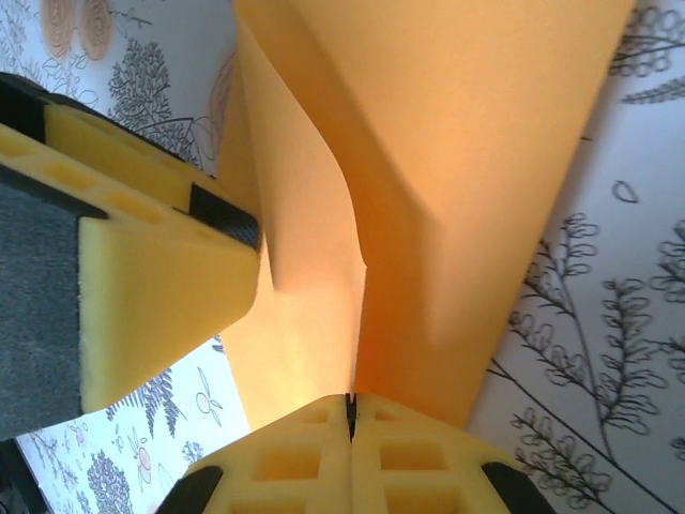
Measured from the camera, the spot at pixel 185,253 is 0.076m away.
Depth-wise, of the spot at pixel 168,341 and the spot at pixel 51,478, the nearer is the spot at pixel 168,341.
Straight-line distance, the spot at pixel 171,39 to the spot at pixel 161,406: 0.142m.
The camera's distance to the spot at pixel 161,406 comes out to 0.175m.
The scene depth at the spot at pixel 623,419 is 0.071m.
The real-world distance between the spot at pixel 168,341 and the spot at pixel 188,55 is approximately 0.099m.
